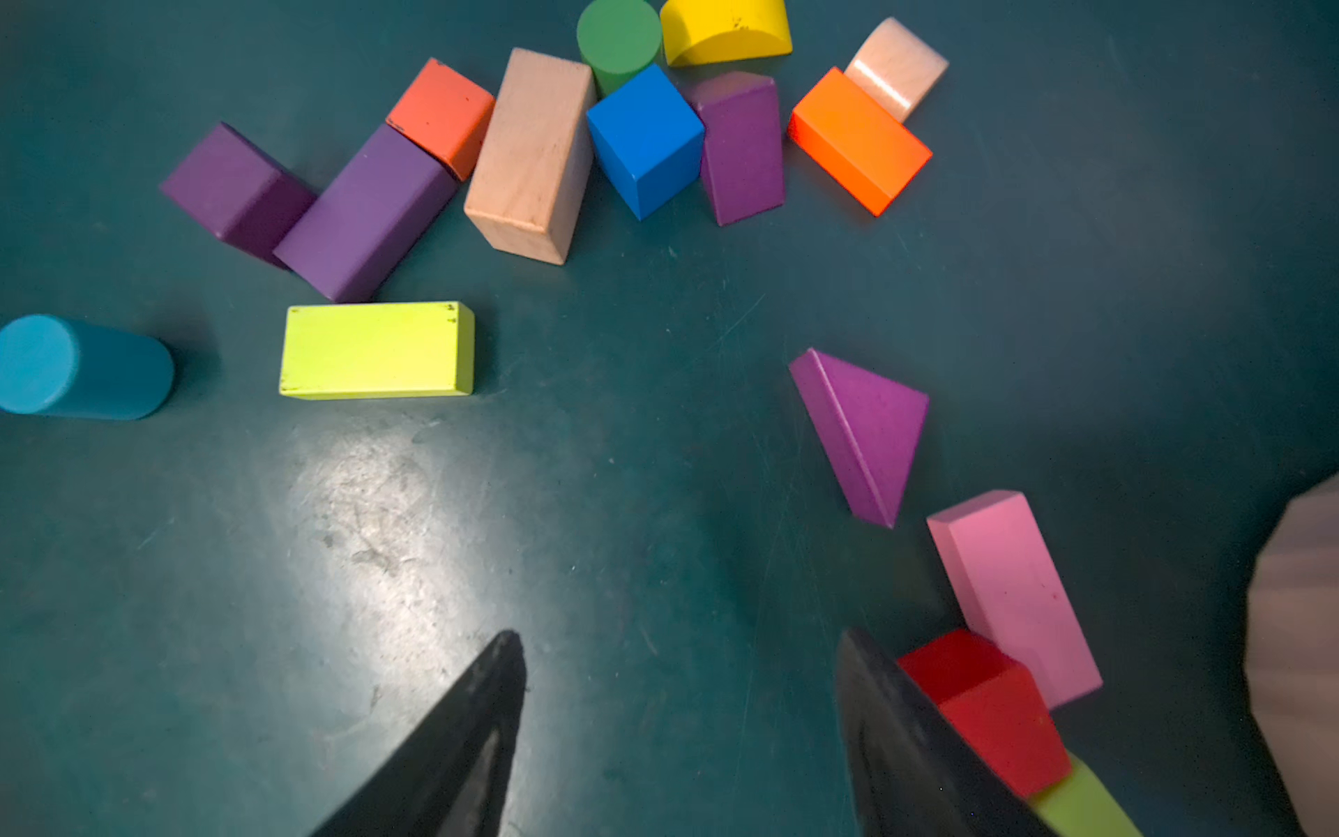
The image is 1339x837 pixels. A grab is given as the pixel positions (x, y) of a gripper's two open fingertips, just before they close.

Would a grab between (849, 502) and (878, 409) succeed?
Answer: No

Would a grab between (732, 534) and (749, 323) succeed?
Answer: No

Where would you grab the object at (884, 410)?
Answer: [[773, 498], [924, 348]]

